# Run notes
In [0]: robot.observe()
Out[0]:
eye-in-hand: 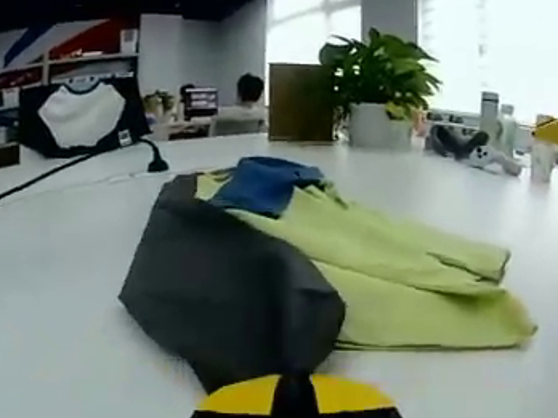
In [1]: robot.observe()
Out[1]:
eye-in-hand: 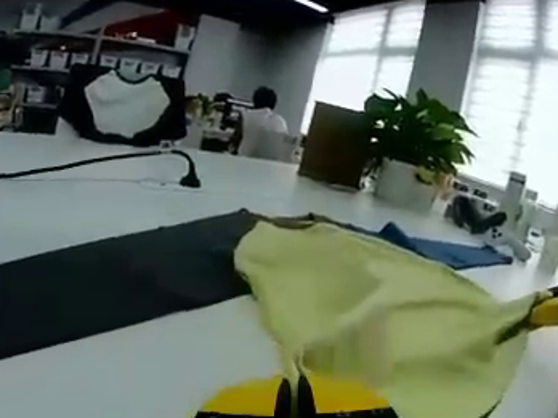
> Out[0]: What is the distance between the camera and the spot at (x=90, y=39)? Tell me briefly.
About 407cm from the camera.
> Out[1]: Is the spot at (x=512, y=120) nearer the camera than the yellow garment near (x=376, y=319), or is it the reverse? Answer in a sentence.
The yellow garment near (x=376, y=319) is the nearer one.
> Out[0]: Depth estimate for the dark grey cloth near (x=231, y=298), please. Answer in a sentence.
That's 16cm.
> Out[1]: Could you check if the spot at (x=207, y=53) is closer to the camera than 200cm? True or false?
false
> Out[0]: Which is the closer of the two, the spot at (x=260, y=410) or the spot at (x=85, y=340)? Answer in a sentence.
That would be the spot at (x=260, y=410).
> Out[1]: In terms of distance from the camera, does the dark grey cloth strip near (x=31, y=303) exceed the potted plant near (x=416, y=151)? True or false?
false
